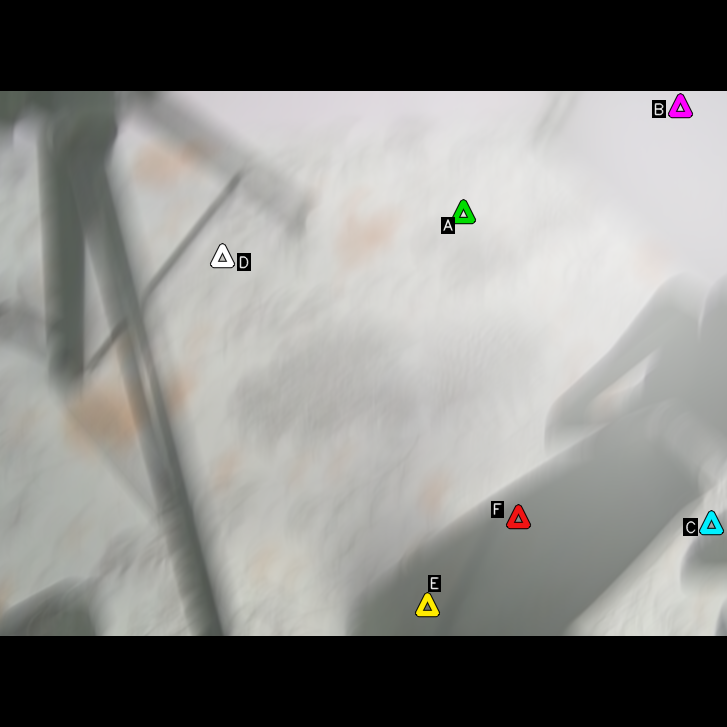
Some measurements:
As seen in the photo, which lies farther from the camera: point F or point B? Point B.
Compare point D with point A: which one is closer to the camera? Point D.
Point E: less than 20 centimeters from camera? No.
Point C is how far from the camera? ~50.2 centimeters.
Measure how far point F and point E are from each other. ~6.9 centimeters.
